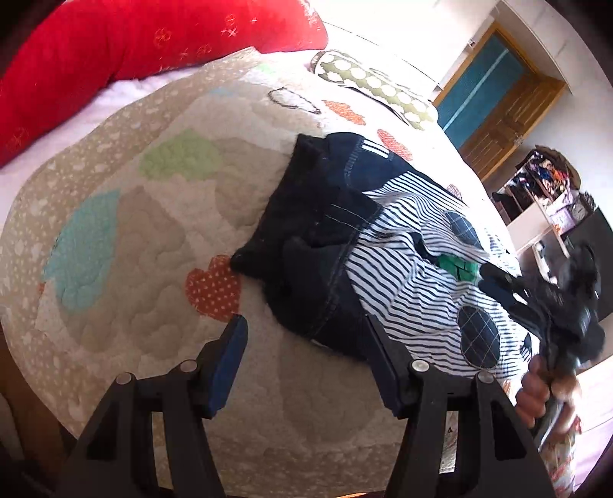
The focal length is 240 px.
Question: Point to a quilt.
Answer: column 127, row 238

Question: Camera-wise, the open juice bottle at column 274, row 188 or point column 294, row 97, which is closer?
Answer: I'd need a view that shows the open juice bottle, and this one doesn't.

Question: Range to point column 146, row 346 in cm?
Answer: 11.0 cm

